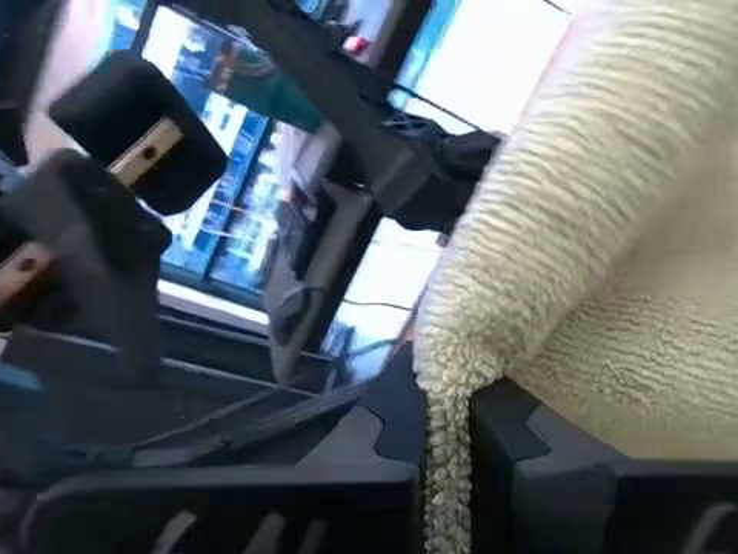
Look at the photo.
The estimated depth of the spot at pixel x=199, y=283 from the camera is 3055 mm.
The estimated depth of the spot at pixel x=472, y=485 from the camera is 76 mm.
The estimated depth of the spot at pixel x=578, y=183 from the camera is 88 mm.
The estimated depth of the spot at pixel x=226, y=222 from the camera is 3018 mm.
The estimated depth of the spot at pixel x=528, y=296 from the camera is 88 mm.
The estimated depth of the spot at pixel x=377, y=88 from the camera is 425 mm.
